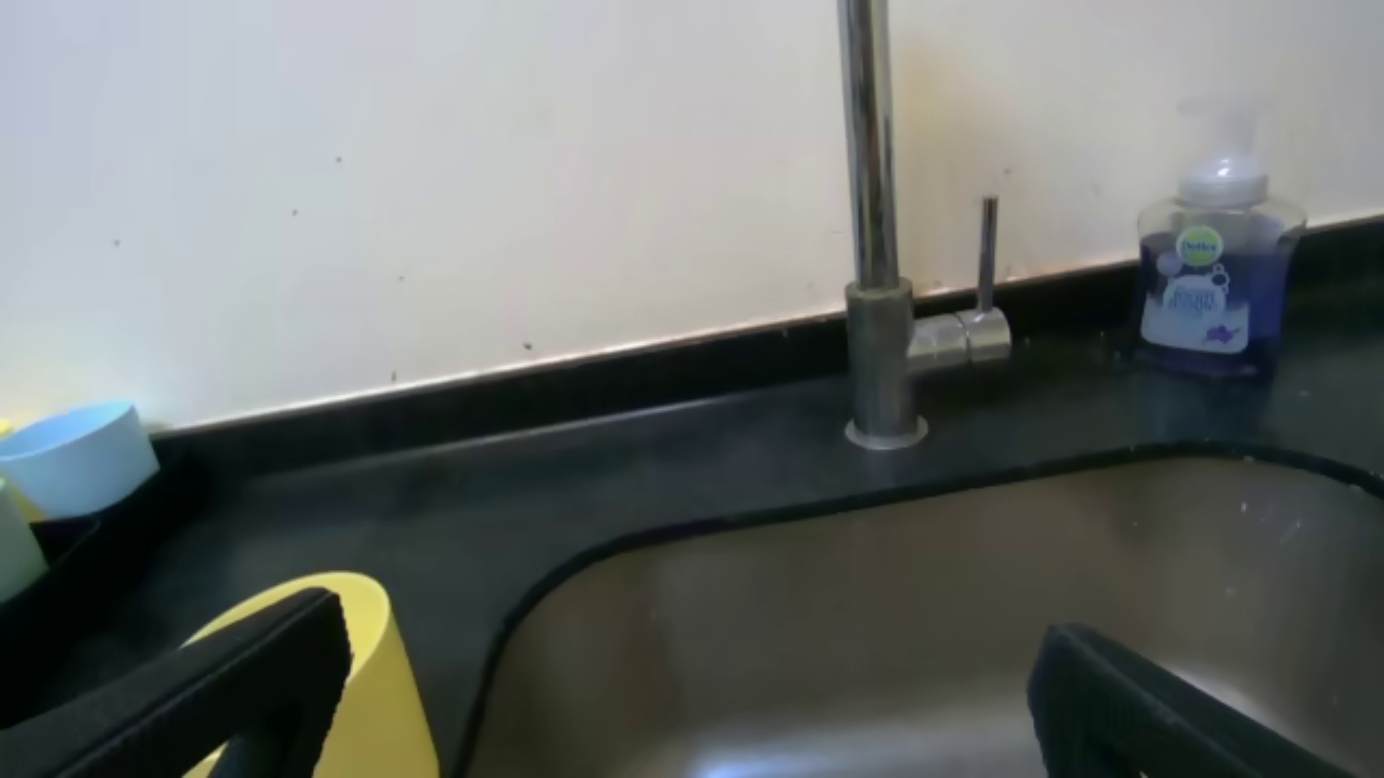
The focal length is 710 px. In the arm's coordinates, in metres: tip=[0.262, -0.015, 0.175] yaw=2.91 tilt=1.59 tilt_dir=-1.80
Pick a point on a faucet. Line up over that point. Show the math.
Faucet: pixel (866, 217)
Going straight down, the gripper lands: below the picture
Offset right in the picture ≈ 0.083 m
Offset up in the picture ≈ 0.307 m
Picture right, in the arm's axes = (cos(yaw), sin(yaw)) = (cos(2.91), sin(2.91)) = (-0.973, 0.230)
Picture up, in the arm's axes = (-sin(yaw), cos(yaw)) = (-0.230, -0.973)
Move = offset right * picture right + offset up * picture up = 0.083 * (-0.973, 0.230) + 0.307 * (-0.230, -0.973) = (-0.151, -0.280) m
New position = tip + move = (0.262, -0.015) + (-0.151, -0.280) = (0.111, -0.295) m
Distance to move = sqrt((-0.151)^2 + (-0.280)^2) = 0.318 m
Lined up before the move (within 0.02 m)? 0.318 >= 0.02, so no
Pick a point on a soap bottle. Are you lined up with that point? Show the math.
Soap bottle: pixel (1218, 273)
Going straight down, the gripper lands: below the picture
Offset right in the picture ≈ 0.277 m
Offset up in the picture ≈ 0.317 m
Picture right, in the arm's axes = (cos(yaw), sin(yaw)) = (cos(2.91), sin(2.91)) = (-0.973, 0.230)
Picture up, in the arm's axes = (-sin(yaw), cos(yaw)) = (-0.230, -0.973)
Move = offset right * picture right + offset up * picture up = 0.277 * (-0.973, 0.230) + 0.317 * (-0.230, -0.973) = (-0.342, -0.245) m
New position = tip + move = (0.262, -0.015) + (-0.342, -0.245) = (-0.080, -0.260) m
Distance to move = sqrt((-0.342)^2 + (-0.245)^2) = 0.421 m
Lined up (within 0.02 m)? 0.421 >= 0.02, so no
